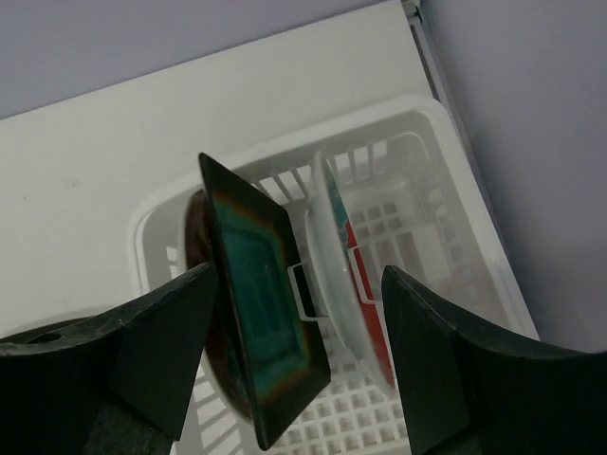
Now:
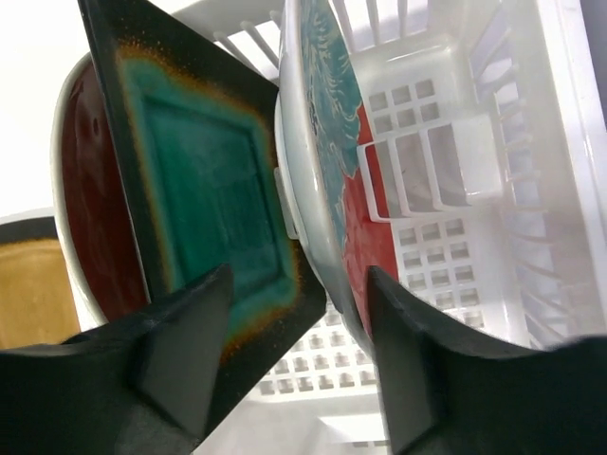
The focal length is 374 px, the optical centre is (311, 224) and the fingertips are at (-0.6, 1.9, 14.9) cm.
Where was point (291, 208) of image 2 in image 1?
[320, 289]
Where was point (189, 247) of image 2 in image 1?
[247, 320]
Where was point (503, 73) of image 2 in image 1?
[438, 197]
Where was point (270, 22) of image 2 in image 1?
[288, 172]
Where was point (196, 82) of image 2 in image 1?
[243, 211]
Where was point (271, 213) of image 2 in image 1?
[287, 300]
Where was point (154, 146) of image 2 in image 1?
[226, 251]
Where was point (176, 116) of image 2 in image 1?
[234, 232]
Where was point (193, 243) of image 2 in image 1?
[249, 316]
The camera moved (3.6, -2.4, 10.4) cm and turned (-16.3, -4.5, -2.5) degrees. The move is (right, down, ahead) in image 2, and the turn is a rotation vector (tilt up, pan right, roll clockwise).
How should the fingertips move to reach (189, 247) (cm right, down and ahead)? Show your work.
Same point in image 1: (247, 320)
Lens distortion: small
Without the rotation = (247, 320) rotated by (16.3, 4.5, 2.5) degrees = (277, 209)
Parallax in x = 277 - 189 = 88 px
Pixels from centre = 277 - 311 = -34 px
Depth = (focal length * move right - pixels from centre * move ahead) / parallax = (374 * 3.6 - (-34) * 10.4) / 88 = (1346.4 - (-353.6)) / 88 = 1700 / 88 = 19.3 cm
Right of the camera = (x - centre x) * depth / focal length = (189 - 311) * 19.3 / 374 = -6.3 cm
Down from the camera = (y - centre y) * depth / focal length = (247 - 224) * 19.3 / 374 = 1.2 cm
From the fingertips = (right, down, depth) - fingertips = (-6.3, 1.2, 19.3) - (-0.6, 1.9, 14.9) = (-5.7, -0.7, 4.4) cm
Would closing now pinch that exact spot? no
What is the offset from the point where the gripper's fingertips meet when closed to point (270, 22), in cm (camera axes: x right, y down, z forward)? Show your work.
Same point in image 1: (288, 172)
Lens distortion: small
Without the rotation = (288, 172) rotated by (16.3, 4.5, 2.5) degrees = (322, 56)
Parallax in x = 322 - 270 = 52 px
Pixels from centre = 322 - 311 = 11 px
Depth = (focal length * move right - pixels from centre * move ahead) / parallax = (374 * 3.6 - 11 * 10.4) / 52 = (1346.4 - 114.4) / 52 = 1232 / 52 = 23.7 cm
Right of the camera = (x - centre x) * depth / focal length = (270 - 311) * 23.7 / 374 = -2.6 cm
Down from the camera = (y - centre y) * depth / focal length = (22 - 224) * 23.7 / 374 = -12.8 cm
From the fingertips = (right, down, depth) - fingertips = (-2.6, -12.8, 23.7) - (-0.6, 1.9, 14.9) = (-2.0, -14.7, 8.8) cm
Would closing now pinch that exact spot? no
